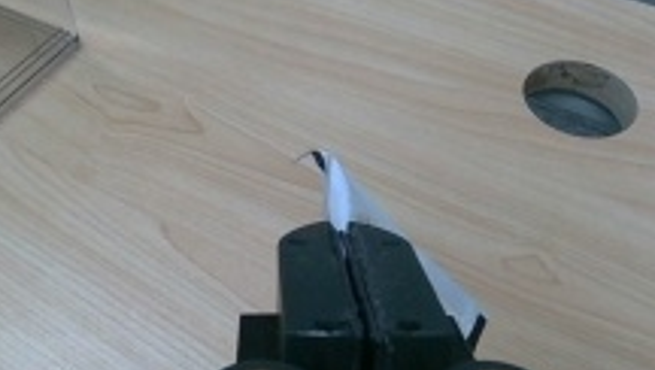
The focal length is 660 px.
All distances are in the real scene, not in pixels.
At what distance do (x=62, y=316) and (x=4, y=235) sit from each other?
0.05m

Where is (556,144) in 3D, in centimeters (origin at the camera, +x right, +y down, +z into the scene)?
(9.7, -1.7, 28.9)

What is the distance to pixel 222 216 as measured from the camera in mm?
258

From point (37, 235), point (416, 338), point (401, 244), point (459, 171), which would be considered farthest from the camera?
point (459, 171)

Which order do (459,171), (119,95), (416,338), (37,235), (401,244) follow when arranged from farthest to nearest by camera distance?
(119,95) → (459,171) → (37,235) → (401,244) → (416,338)

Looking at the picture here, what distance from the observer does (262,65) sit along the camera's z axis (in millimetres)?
315

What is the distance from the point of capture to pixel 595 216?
26.5cm

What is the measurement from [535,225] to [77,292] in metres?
0.18

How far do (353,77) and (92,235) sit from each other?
13.8 cm

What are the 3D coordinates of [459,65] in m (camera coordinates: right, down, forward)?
(0.061, -0.056, 0.320)

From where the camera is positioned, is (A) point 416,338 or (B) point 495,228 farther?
(B) point 495,228

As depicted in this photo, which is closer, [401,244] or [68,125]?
[401,244]

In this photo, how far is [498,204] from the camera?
26.7cm

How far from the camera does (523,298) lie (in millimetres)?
240

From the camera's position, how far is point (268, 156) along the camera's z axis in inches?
11.00

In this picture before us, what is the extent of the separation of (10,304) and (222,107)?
123 millimetres

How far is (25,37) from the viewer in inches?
12.13

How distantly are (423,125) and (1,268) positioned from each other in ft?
0.60

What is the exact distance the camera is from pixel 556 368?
223mm

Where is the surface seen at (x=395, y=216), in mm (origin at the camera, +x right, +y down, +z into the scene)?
(26, 13, 262)

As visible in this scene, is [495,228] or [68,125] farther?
[68,125]

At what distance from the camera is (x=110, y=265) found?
0.794 feet

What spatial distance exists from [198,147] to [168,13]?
9.5 cm
